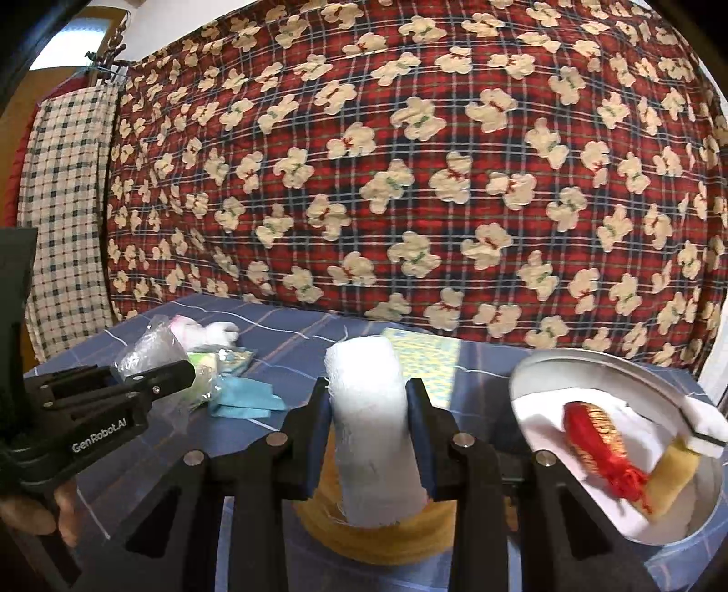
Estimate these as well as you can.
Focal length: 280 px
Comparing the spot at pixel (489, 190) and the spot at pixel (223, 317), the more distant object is the spot at pixel (223, 317).
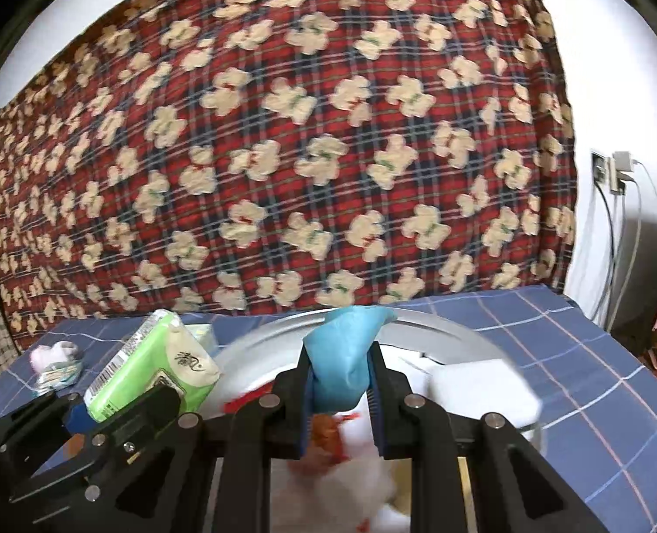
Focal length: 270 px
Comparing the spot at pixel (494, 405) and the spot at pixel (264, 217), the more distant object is the spot at pixel (264, 217).
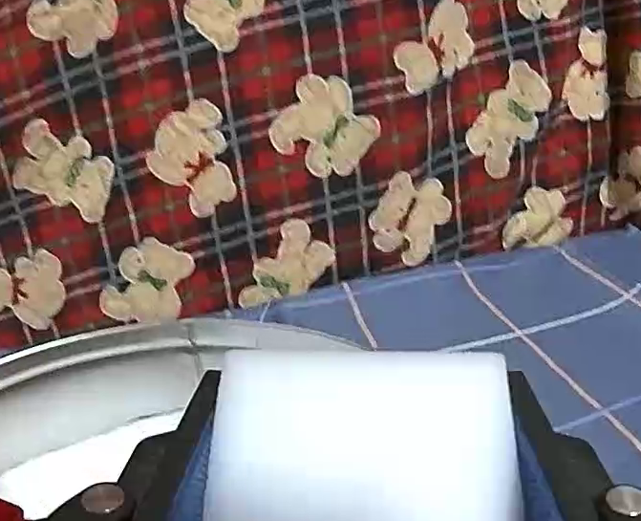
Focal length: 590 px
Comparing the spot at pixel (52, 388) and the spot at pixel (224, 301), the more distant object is the spot at pixel (224, 301).
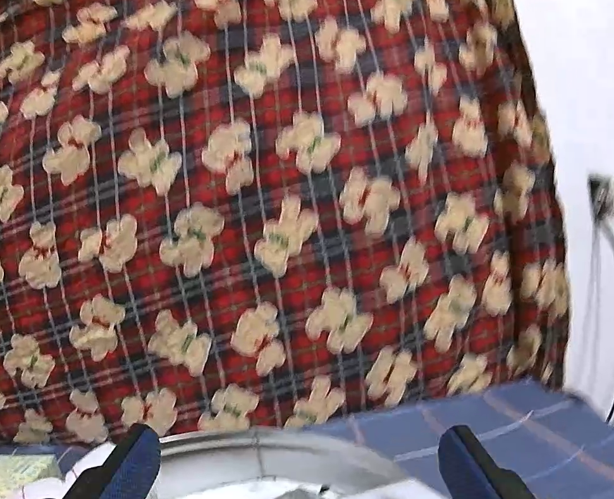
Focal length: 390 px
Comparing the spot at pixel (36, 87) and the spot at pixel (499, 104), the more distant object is the spot at pixel (499, 104).
